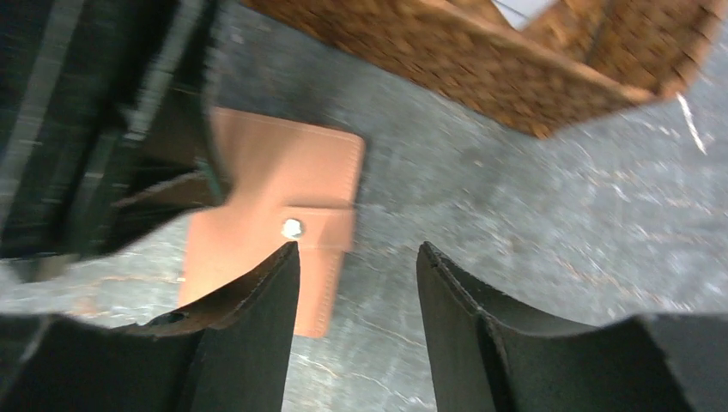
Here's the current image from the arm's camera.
Laterally, the basket at (x=605, y=56) lies away from the gripper tips by 12.9 cm to the right.
The along-axis distance from the fingertips to the salmon-pink leather-like folding card holder at (x=292, y=160) works out to 5.0 cm.
The lateral move that lines the hand up with the salmon-pink leather-like folding card holder at (x=292, y=160) is 3.2 cm to the left.
Projected onto the approach axis, the distance from the fingertips to the basket at (x=605, y=56) comes to 10.1 cm.
